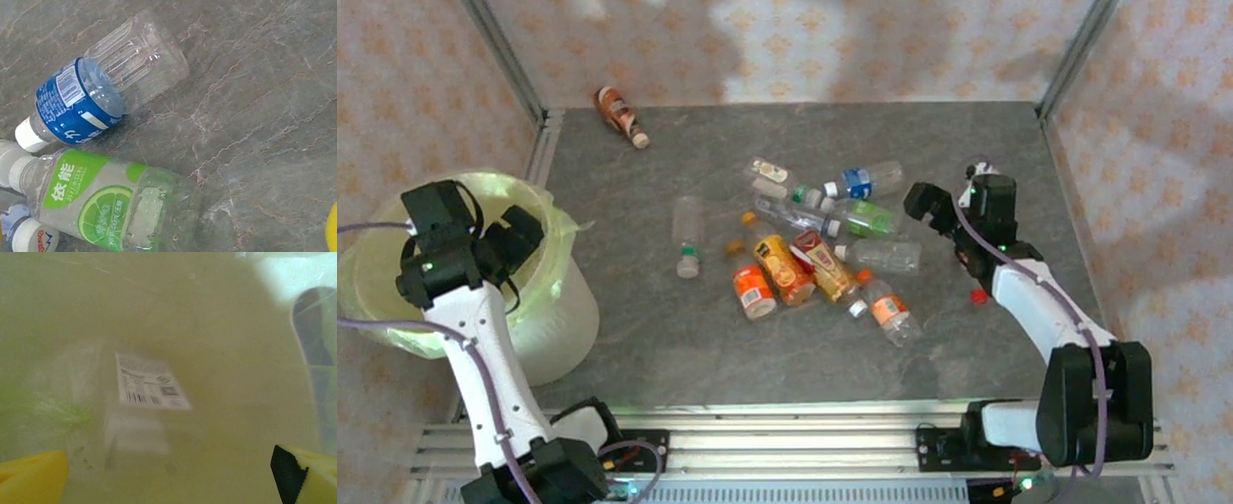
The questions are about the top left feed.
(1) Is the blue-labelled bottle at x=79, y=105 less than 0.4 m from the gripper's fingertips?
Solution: yes
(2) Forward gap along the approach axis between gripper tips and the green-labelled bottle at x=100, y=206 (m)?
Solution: 0.087
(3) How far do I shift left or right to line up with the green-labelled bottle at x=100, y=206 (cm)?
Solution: 4.0 left
